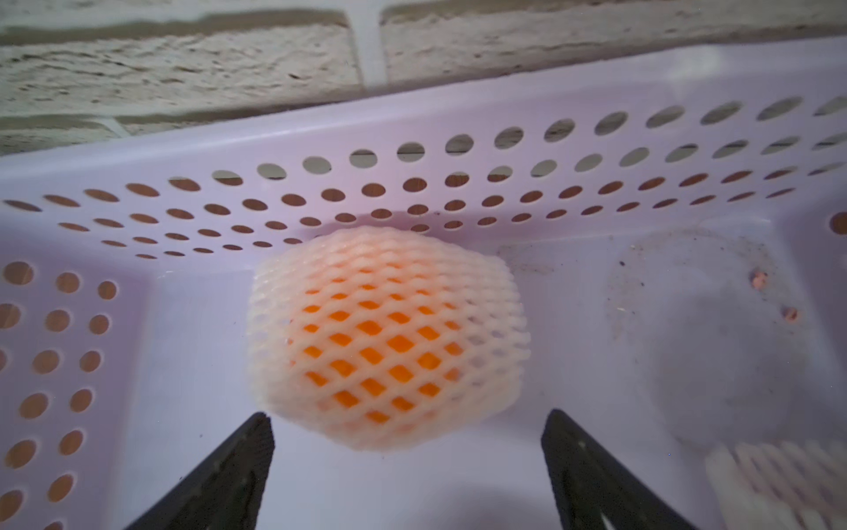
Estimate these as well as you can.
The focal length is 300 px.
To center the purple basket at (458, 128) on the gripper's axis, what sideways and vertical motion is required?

1.5 cm to the right, 8.0 cm up.

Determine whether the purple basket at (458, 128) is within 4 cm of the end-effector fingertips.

No.

